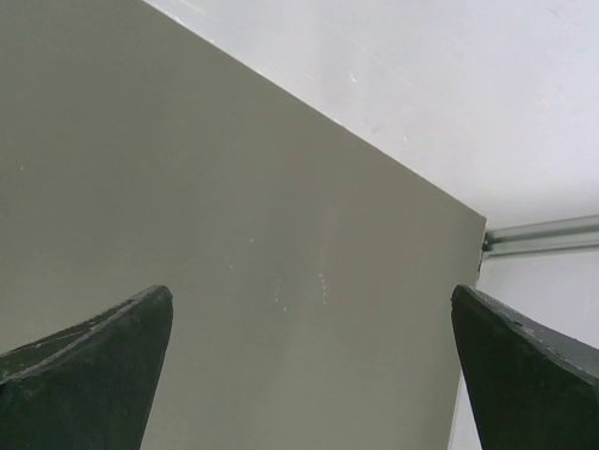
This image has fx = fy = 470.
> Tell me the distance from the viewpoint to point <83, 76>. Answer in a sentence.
The camera is separated from point <83, 76> by 35.5 centimetres.
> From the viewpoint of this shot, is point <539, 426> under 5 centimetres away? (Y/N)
N.
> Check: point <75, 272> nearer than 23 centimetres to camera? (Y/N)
N.
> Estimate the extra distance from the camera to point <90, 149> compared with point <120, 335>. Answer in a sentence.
The front-to-back separation from point <120, 335> back to point <90, 149> is 23.9 centimetres.
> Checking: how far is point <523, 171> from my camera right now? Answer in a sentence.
Seen from the camera, point <523, 171> lies at a depth of 46.0 centimetres.
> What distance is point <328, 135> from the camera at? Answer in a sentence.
Along the camera's viewing axis, point <328, 135> is 46.5 centimetres out.
